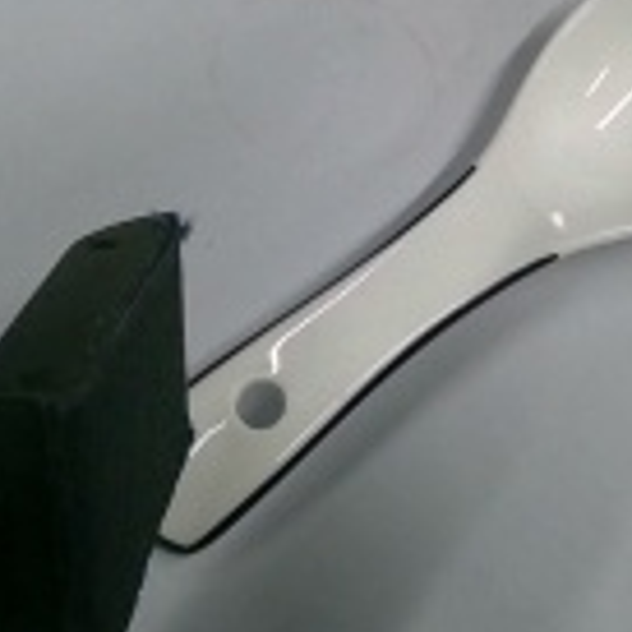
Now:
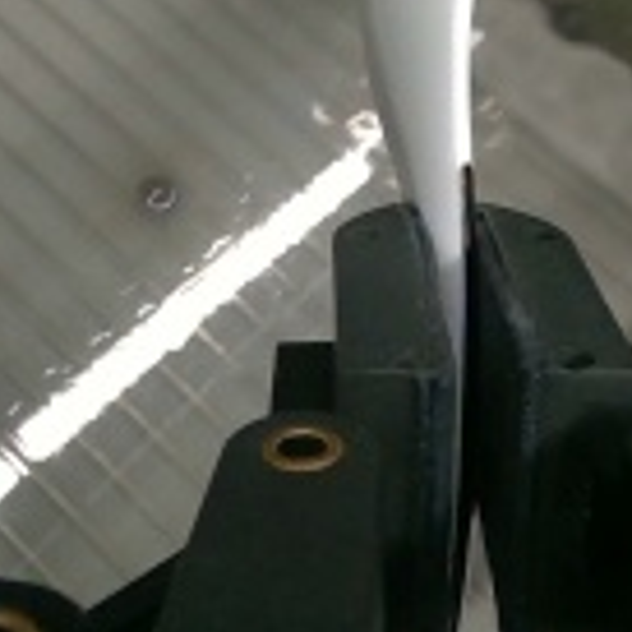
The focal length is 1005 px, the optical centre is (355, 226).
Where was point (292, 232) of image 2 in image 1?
out of view
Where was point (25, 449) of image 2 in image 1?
out of view
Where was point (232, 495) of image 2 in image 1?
on the gripper
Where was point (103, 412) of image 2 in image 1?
out of view
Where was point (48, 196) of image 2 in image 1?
out of view
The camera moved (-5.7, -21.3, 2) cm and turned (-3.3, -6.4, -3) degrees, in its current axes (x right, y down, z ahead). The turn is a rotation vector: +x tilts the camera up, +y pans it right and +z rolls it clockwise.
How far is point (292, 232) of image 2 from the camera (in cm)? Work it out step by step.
Match in image 1: out of view, so can't triangulate
Depth by eye ≈ 21.6 cm
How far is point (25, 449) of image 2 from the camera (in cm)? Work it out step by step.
Match in image 1: out of view, so can't triangulate
Depth by eye ≈ 19.1 cm
